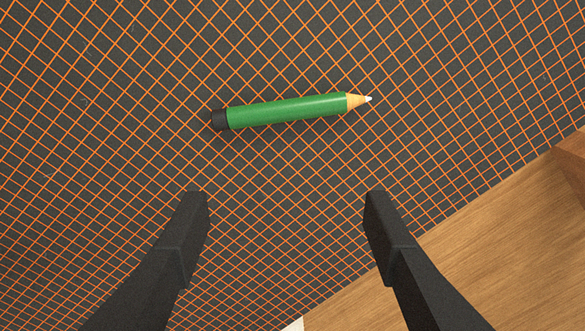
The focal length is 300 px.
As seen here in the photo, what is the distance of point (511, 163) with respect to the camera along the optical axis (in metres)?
0.25

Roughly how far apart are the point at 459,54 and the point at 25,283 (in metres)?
0.42

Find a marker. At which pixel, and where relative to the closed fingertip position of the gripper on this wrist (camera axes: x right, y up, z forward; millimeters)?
[285, 110], offset (-3, 54, 100)

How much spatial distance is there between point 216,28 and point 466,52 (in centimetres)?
17.5

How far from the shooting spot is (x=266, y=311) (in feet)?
1.03

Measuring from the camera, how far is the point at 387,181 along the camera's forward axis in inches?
10.05

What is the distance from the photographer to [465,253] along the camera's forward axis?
4.742ft

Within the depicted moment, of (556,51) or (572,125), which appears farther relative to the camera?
(572,125)

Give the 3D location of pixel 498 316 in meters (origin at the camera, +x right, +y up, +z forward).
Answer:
(1.135, -0.835, 1.658)

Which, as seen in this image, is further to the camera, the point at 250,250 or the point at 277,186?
the point at 250,250

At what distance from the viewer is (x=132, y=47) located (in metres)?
0.20

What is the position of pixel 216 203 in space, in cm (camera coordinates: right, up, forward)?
(-6.5, -3.3, 25.6)

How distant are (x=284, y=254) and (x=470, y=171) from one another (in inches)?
7.05

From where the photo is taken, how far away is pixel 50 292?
289mm

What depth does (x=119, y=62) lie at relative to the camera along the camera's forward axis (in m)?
0.20

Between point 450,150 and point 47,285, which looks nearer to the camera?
point 450,150

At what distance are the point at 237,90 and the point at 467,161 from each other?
0.641 ft

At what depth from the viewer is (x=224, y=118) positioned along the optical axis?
20.9 cm
